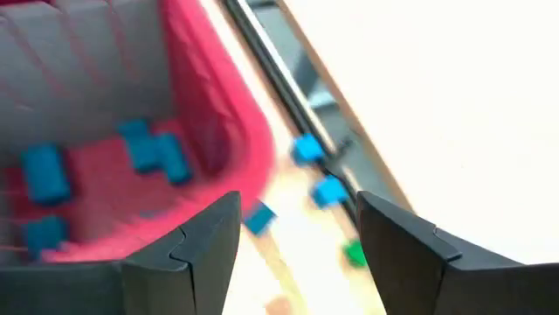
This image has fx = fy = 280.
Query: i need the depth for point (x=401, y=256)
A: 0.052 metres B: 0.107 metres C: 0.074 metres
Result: C: 0.074 metres
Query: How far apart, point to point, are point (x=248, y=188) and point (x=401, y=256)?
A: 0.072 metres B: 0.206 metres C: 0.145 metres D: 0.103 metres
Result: D: 0.103 metres
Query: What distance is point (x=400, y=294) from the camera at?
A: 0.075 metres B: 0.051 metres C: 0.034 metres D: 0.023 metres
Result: A: 0.075 metres
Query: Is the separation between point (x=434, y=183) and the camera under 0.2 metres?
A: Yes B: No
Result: B: No
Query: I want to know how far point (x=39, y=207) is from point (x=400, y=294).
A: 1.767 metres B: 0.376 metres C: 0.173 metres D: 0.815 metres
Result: B: 0.376 metres
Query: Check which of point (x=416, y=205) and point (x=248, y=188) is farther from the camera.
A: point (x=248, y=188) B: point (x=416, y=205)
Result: B: point (x=416, y=205)
